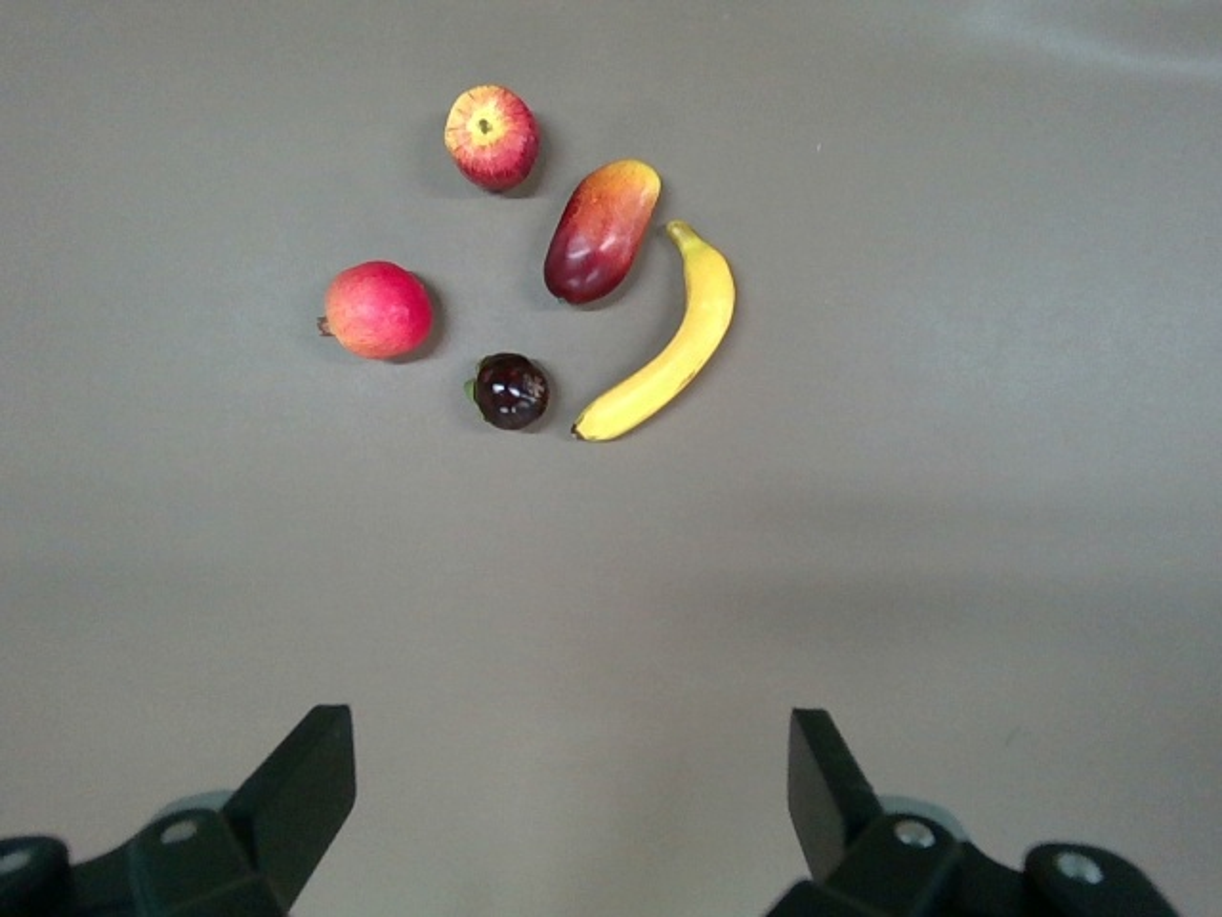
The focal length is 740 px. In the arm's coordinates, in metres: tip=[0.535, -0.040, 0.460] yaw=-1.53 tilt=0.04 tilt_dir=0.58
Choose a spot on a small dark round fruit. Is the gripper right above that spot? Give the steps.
Small dark round fruit: at (510, 390)
Spot straight below the gripper: (618, 511)
Gap right in the image ≈ -0.080 m
Gap up in the image ≈ 0.100 m
Image right, in the arm's axes = (cos(yaw), sin(yaw)) = (cos(-1.53), sin(-1.53)) = (0.041, -0.999)
Image up, in the arm's axes = (-sin(yaw), cos(yaw)) = (0.999, 0.041)
Move = gap right · image right + gap up · image up = -0.080 · (0.041, -0.999) + 0.100 · (0.999, 0.041) = (0.097, 0.084) m
New position = tip + move = (0.535, -0.040) + (0.097, 0.084) = (0.632, 0.044) m
Length of the move = √(0.097² + 0.084²) = 0.128 m
Lined up (within 0.02 m)? 0.128 ≥ 0.02, so no
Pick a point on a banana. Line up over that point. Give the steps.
Banana: at (631, 402)
Spot straight below the gripper: (618, 511)
Gap right in the image ≈ 0.013 m
Gap up in the image ≈ 0.091 m
Image right, in the arm's axes = (cos(yaw), sin(yaw)) = (cos(-1.53), sin(-1.53)) = (0.041, -0.999)
Image up, in the arm's axes = (-sin(yaw), cos(yaw)) = (0.999, 0.041)
Move = gap right · image right + gap up · image up = 0.013 · (0.041, -0.999) + 0.091 · (0.999, 0.041) = (0.091, -0.009) m
New position = tip + move = (0.535, -0.040) + (0.091, -0.009) = (0.626, -0.049) m
Length of the move = √(0.091² + (-0.009)²) = 0.091 m
Lined up before the move (within 0.02 m)? 0.091 ≥ 0.02, so no
